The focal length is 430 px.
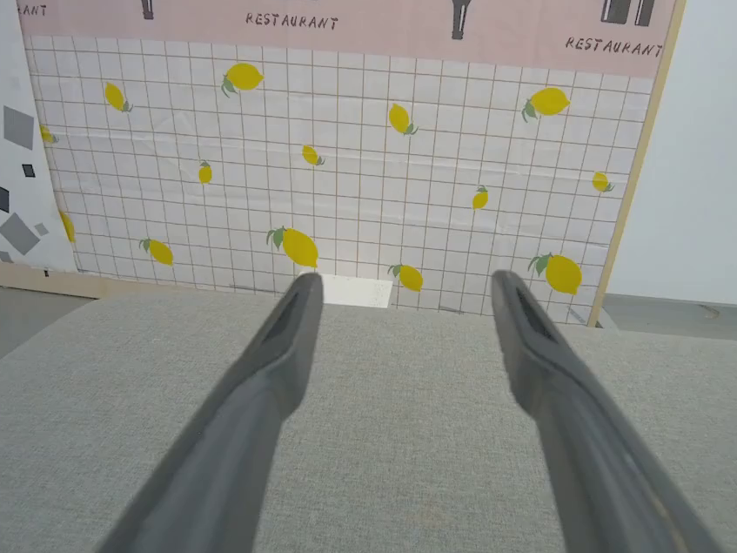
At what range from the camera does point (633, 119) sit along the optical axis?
0.78 metres

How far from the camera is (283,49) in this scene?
80.9 cm

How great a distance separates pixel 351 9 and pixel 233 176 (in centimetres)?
42.0

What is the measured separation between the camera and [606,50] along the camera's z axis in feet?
2.42

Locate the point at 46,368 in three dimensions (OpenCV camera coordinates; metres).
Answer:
(-0.273, 0.078, 0.371)

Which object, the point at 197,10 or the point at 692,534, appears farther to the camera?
the point at 197,10

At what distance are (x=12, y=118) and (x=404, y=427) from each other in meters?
1.13

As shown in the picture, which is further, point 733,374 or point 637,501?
point 733,374

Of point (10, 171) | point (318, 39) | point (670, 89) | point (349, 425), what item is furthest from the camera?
point (10, 171)

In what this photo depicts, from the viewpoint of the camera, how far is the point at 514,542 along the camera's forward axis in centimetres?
23.5

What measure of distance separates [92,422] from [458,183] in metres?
0.75

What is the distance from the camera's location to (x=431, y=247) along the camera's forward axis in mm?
953

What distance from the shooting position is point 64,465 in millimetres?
281

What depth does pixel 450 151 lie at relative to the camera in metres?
0.85

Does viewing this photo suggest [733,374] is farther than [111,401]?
Yes

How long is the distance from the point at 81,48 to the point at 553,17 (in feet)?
3.04

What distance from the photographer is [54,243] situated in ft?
3.58

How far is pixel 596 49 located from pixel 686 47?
32.4cm

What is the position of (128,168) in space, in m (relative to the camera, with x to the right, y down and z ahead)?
(-0.540, -0.244, 0.966)

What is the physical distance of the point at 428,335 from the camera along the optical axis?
422 millimetres

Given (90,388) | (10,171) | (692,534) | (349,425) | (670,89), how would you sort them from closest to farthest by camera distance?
(692,534), (349,425), (90,388), (670,89), (10,171)

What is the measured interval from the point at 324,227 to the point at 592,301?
24.94 inches

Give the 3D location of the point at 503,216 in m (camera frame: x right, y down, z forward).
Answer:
(0.286, -0.130, 0.897)
